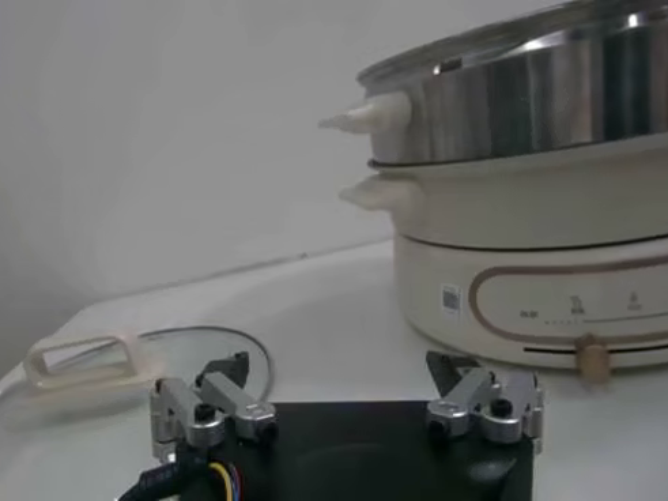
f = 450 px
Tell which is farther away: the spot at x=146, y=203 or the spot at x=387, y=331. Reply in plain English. The spot at x=146, y=203 is the more distant one.
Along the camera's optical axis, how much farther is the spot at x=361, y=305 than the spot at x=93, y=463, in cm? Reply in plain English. Just about 17.9 cm.
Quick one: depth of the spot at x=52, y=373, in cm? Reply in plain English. Around 36.5 cm.
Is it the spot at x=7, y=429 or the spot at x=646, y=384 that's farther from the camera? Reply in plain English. the spot at x=7, y=429
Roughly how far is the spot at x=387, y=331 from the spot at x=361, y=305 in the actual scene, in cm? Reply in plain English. approx 7.1 cm
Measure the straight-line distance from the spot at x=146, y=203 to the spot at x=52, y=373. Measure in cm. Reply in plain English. It comes to 33.8 cm.
